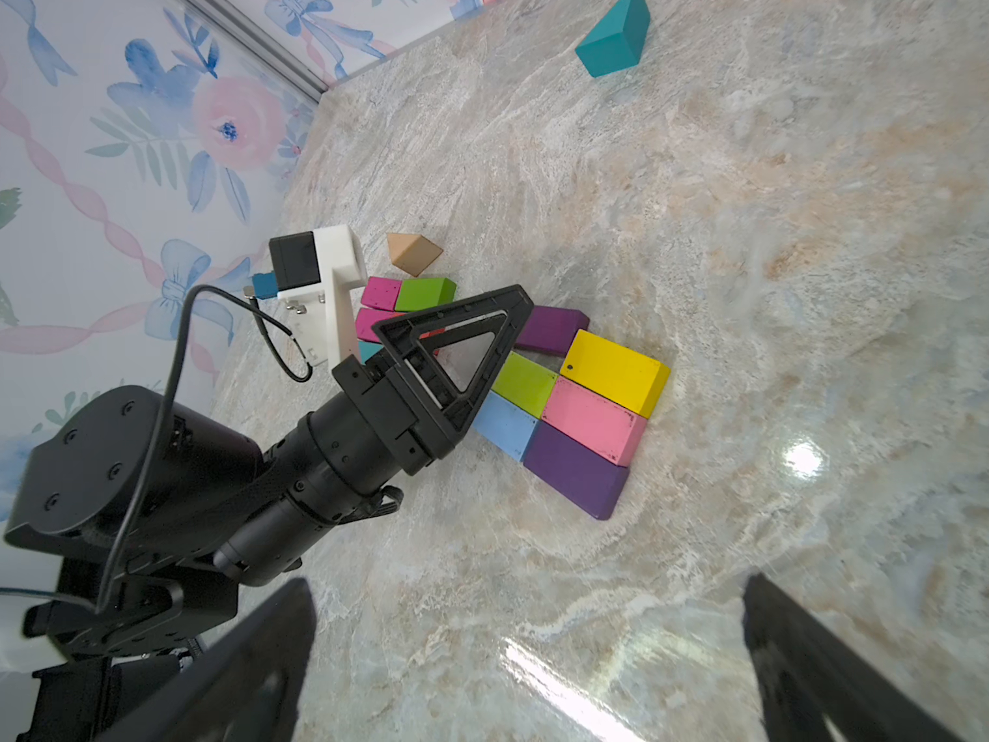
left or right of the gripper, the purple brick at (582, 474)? The purple brick at (582, 474)? right.
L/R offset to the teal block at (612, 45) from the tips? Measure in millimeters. About 54mm to the right.
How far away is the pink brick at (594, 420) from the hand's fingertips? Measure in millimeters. About 168mm.
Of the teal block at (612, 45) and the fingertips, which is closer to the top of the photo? The teal block at (612, 45) is closer to the top edge than the fingertips.
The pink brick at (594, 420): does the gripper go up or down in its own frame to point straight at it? In the tool frame, the vertical direction toward the pink brick at (594, 420) is down.
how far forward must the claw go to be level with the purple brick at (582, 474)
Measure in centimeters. 13.5cm or so.
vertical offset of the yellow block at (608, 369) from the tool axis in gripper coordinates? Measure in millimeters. It's 38mm down in the gripper's frame.
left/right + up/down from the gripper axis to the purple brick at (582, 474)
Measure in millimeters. The gripper should go 25mm to the right and 85mm down.
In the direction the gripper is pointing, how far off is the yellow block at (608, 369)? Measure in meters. 0.168m forward.
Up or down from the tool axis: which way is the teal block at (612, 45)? To aim directly at the teal block at (612, 45), the end effector must shift, in its own frame, up.
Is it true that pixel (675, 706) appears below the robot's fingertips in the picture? Yes.
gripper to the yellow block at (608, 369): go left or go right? My answer: right.
